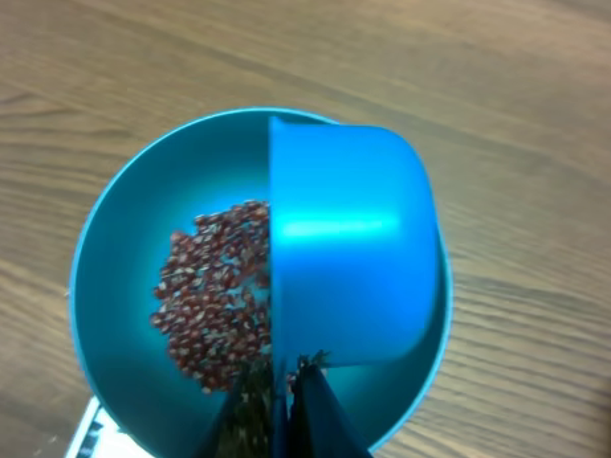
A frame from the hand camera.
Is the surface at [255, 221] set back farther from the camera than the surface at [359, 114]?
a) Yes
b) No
b)
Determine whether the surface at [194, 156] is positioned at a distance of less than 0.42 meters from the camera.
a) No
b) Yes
b)
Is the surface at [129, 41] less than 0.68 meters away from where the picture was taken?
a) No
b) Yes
b)
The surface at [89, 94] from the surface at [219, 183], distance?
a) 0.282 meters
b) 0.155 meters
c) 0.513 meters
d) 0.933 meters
b)
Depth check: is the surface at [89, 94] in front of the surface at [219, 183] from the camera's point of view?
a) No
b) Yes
a)
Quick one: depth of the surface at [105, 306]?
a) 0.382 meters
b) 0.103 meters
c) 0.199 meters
c)
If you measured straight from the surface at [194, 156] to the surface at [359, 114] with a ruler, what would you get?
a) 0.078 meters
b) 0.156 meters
b)
